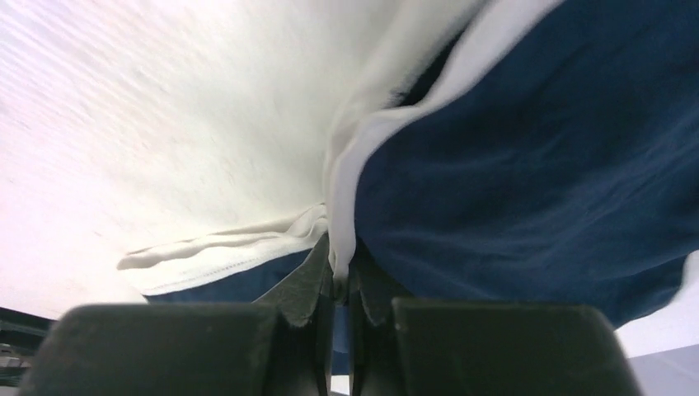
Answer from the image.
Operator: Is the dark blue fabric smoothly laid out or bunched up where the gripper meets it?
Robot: The fabric is bunched up between the gripper's fingers.
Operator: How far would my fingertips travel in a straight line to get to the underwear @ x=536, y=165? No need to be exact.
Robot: 79 mm
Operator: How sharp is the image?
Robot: Rather soft and slightly blurry.
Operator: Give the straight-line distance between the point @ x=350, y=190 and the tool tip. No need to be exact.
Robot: 31 mm
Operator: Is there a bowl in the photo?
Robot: No, there is no bowl in view.
